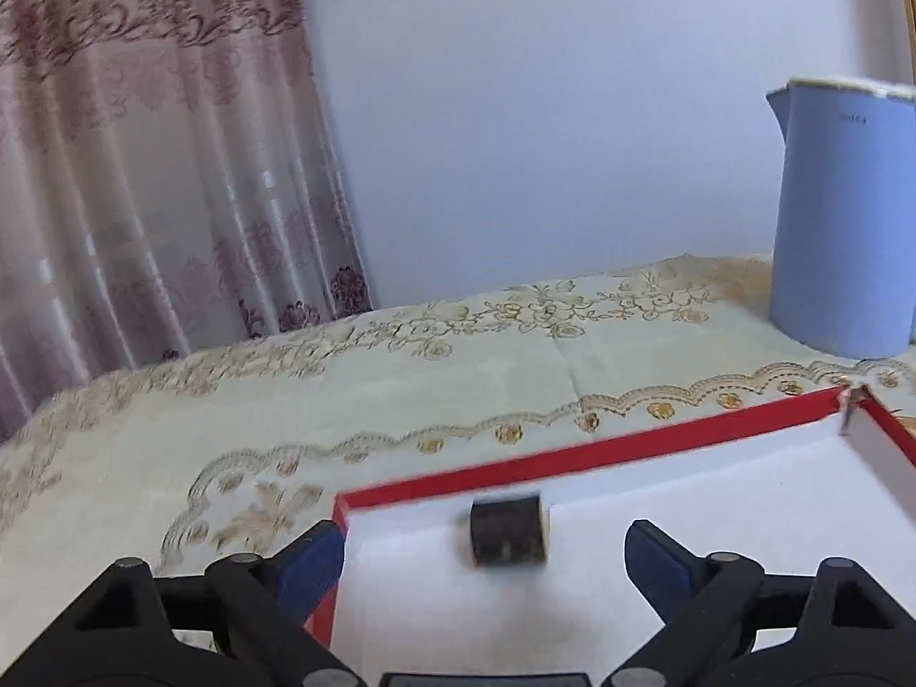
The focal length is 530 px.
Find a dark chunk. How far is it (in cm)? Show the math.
Position in the image: (507, 529)
Edges: (471, 536), (544, 528)
Size in pixels = √((544 − 471)² + (536 − 528)²) = 73 px
Physical size ≈ 3.3 cm
Distance from the camera = focal length × physical size / size in pixels = 530 × 3.3 / 73 = 24.0 cm
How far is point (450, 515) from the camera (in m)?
0.28
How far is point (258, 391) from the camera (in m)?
0.46
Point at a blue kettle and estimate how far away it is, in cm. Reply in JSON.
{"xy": [854, 269], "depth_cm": 33.9}
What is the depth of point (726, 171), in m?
0.96
